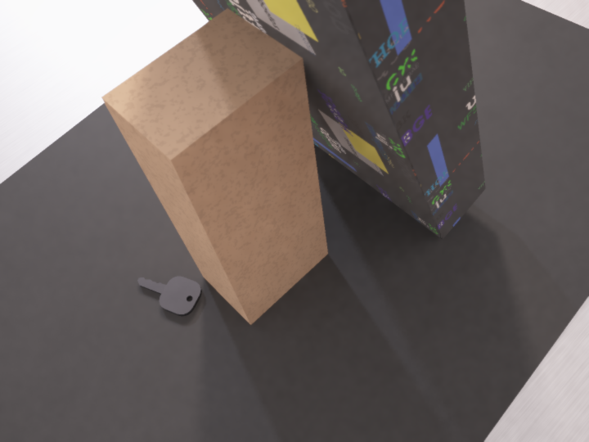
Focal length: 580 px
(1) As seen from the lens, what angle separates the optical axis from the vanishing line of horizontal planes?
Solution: 59 deg
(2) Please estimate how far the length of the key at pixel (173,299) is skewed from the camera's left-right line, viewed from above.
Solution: 24 deg
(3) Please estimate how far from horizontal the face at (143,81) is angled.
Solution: 0 deg
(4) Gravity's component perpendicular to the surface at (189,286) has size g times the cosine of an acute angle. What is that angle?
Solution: 0 deg
